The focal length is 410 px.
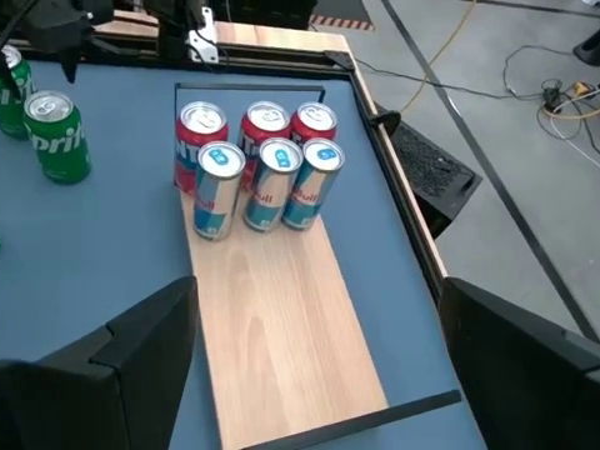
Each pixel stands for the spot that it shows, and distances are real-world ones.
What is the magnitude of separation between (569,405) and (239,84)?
2.665 feet

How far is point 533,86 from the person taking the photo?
293.6 centimetres

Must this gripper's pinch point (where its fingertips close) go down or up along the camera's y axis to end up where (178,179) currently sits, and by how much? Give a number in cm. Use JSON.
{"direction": "up", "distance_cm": 8.2}

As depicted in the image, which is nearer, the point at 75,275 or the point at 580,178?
the point at 75,275

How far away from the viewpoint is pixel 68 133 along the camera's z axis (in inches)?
19.96

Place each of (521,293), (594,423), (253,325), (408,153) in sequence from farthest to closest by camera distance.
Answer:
(521,293), (408,153), (253,325), (594,423)

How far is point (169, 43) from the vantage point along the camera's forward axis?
75.5cm

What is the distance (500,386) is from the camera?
0.08 meters

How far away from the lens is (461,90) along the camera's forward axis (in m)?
2.67

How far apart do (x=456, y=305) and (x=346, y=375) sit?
1.377 feet

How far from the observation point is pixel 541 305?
1.81m

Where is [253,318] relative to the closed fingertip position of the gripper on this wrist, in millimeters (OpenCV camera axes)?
(-64, 95, 382)

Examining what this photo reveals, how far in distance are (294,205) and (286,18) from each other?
1.91 m

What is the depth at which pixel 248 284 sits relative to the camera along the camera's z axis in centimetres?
51.6

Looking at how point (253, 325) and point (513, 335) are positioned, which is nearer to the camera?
point (513, 335)

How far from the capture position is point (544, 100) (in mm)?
2854

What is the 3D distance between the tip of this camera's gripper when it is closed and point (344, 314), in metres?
0.43

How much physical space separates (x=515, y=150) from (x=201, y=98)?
225.0cm

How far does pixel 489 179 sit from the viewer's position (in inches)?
87.67

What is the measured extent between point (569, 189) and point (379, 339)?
7.626ft

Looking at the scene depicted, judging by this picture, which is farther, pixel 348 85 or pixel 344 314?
pixel 348 85

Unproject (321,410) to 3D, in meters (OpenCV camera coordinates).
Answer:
(0.024, 0.209, 0.453)

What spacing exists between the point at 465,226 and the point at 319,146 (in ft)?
5.48

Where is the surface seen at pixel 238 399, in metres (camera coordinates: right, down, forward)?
(-0.068, 0.190, 0.435)

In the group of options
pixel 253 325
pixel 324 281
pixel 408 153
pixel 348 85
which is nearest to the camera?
pixel 253 325

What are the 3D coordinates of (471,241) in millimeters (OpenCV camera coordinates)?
(810, 80, 1928)

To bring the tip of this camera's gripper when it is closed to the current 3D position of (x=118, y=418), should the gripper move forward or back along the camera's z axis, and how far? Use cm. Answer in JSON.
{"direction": "back", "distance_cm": 4.4}
